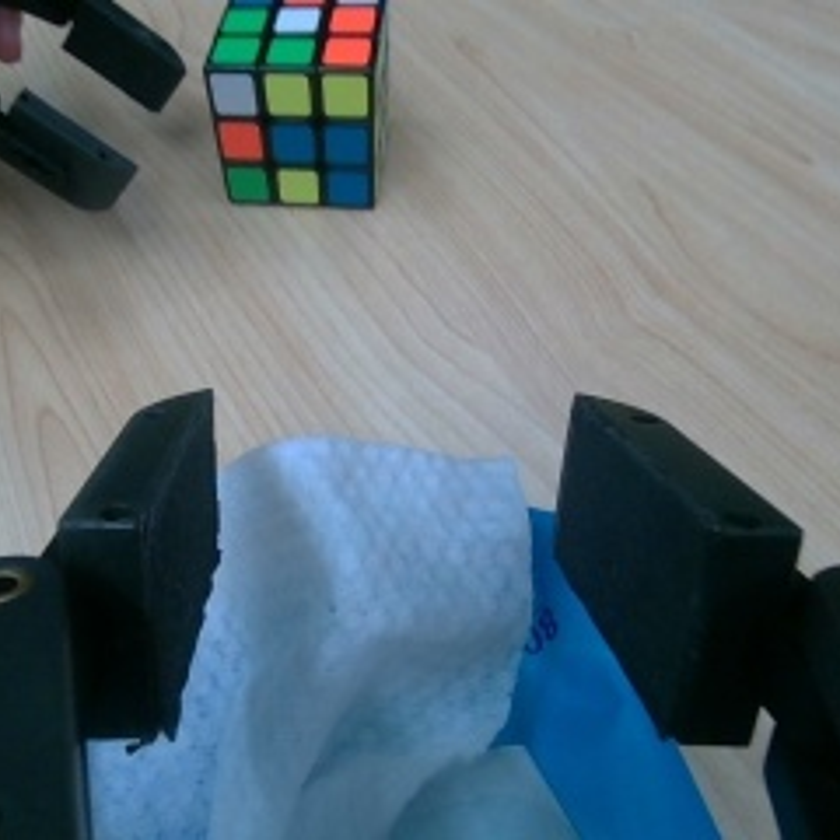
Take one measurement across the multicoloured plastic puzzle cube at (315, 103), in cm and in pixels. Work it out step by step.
True span ≈ 5.7 cm
Endpoints: (211, 103), (383, 103)
Apparent span = 383 - 211 = 172 px
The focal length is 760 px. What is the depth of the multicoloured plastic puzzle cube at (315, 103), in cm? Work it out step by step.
Distance from the camera = focal length × true span / apparent span = 760 × 5.7 / 172 = 25.2 cm
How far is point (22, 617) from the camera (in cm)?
6.2
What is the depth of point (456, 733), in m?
0.151
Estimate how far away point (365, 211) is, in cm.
28.1
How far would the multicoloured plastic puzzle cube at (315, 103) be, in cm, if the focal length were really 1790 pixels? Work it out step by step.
Distance from the camera = focal length × true span / apparent span = 1790 × 5.7 / 172 = 59.3 cm
